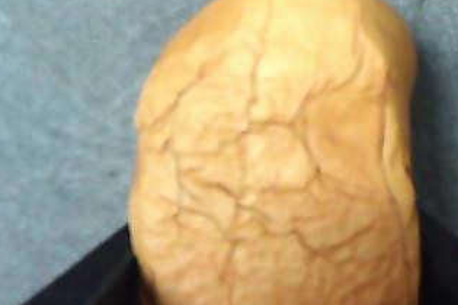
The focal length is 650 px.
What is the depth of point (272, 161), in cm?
9.3
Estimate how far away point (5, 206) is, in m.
0.15
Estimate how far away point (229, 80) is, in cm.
9.7
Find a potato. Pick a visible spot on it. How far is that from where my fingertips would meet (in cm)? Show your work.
Where the fingertips would meet: pixel (281, 232), depth ≈ 12.3 cm
Potato: pixel (274, 192), depth ≈ 9.2 cm
Forward = object depth - fingertip depth = 9.2 - 12.3 = -3.1 cm
Right of the fingertips ≈ -0.1 cm
Down from the fingertips ≈ -1.3 cm
Straight-line distance = sqrt(forward^2 + right^2 + down^2) = sqrt((-3.1)^2 + (-0.1)^2 + (-1.3)^2) = 3.4 cm
